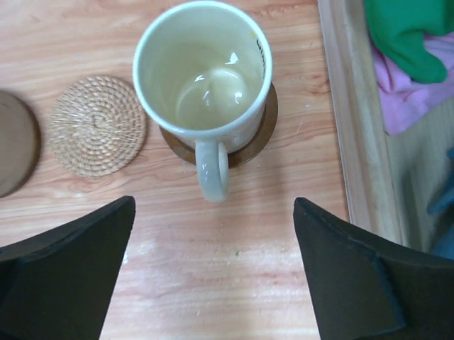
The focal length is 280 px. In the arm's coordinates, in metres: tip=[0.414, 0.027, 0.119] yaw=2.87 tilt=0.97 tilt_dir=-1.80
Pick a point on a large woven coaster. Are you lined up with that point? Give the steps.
Large woven coaster: at (98, 120)
Going straight down, the gripper lands at: (218, 202)
Error right in the image: about -0.121 m
Error up in the image: about 0.076 m
Image right, in the arm's axes = (cos(yaw), sin(yaw)) = (cos(2.87), sin(2.87)) = (-0.963, 0.268)
Image up, in the arm's axes = (-sin(yaw), cos(yaw)) = (-0.268, -0.963)
Move = error right * image right + error up * image up = -0.121 * (-0.963, 0.268) + 0.076 * (-0.268, -0.963) = (0.096, -0.106) m
Target = tip + move = (0.414, 0.027) + (0.096, -0.106) = (0.510, -0.079) m
Distance to move = sqrt(0.096^2 + (-0.106)^2) = 0.143 m
Lined up (within 0.02 m)? 0.143 >= 0.02, so no
